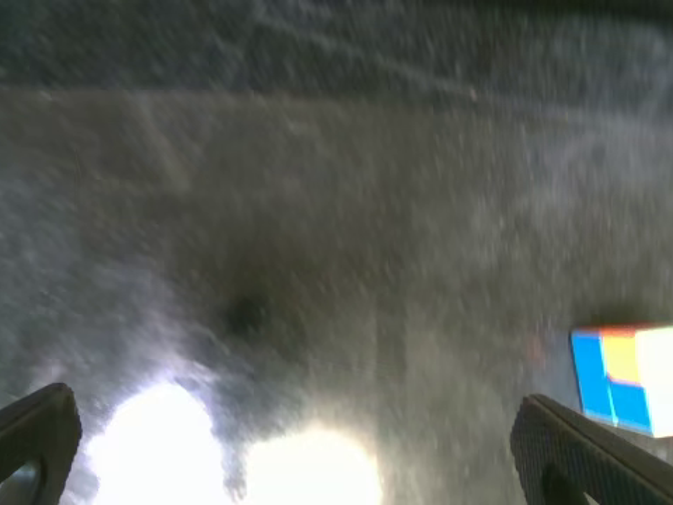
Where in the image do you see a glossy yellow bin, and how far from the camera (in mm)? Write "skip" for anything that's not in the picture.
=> skip
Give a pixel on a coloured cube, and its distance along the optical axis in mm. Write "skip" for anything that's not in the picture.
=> <655, 378>, 252 millimeters
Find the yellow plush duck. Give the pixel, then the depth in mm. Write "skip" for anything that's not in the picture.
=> skip
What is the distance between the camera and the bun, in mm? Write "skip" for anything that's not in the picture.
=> skip
